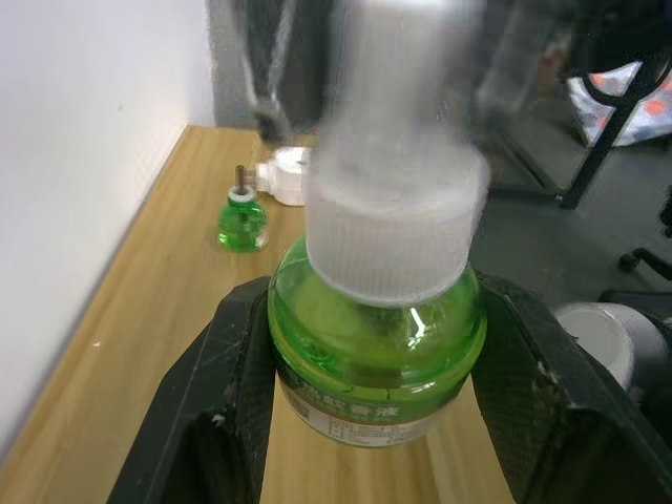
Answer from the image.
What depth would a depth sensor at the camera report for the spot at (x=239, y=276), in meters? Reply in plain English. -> Approximately 0.346 metres.
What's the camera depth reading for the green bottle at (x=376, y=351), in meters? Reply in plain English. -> Around 0.065 metres.
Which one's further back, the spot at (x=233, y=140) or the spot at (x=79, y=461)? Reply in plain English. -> My answer is the spot at (x=233, y=140).
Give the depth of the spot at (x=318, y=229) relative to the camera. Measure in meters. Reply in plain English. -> Around 0.060 metres.
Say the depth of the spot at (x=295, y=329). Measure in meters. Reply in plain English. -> Depth: 0.069 metres.
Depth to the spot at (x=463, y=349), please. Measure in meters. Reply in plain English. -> About 0.070 metres from the camera.
